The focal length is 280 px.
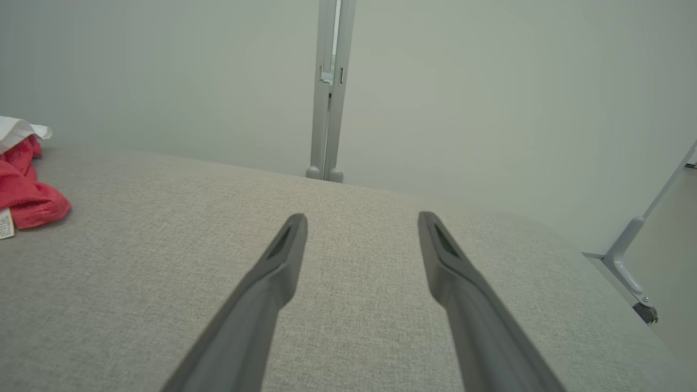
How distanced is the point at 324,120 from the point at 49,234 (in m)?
0.495

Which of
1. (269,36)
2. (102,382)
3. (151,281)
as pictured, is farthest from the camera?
(269,36)

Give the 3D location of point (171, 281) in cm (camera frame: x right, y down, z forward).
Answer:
(-14.8, 7.1, 23.4)

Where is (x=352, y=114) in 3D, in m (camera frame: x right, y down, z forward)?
(0.010, -0.186, 0.652)

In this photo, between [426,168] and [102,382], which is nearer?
[102,382]

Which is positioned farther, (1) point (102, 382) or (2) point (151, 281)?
(2) point (151, 281)

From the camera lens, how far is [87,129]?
0.685 metres

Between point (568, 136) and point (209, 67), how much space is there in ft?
2.836

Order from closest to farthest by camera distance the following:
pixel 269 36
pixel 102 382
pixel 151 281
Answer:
pixel 102 382
pixel 151 281
pixel 269 36

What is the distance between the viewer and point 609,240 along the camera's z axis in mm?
876

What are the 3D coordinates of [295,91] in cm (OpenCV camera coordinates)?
(-11.9, -23.3, 63.3)

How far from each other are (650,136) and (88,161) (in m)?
1.199

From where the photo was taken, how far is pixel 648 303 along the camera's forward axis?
2.535ft

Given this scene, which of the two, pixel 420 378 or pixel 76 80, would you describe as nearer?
pixel 420 378

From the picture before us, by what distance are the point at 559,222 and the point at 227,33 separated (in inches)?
39.62

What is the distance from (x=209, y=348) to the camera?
59mm

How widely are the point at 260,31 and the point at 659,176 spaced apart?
1.110 metres

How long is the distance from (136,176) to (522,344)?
0.459 metres

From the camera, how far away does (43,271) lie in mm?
224

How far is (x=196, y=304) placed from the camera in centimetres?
21.9

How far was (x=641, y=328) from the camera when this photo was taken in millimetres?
278

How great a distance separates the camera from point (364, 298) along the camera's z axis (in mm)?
251

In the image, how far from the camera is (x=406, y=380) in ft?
0.645
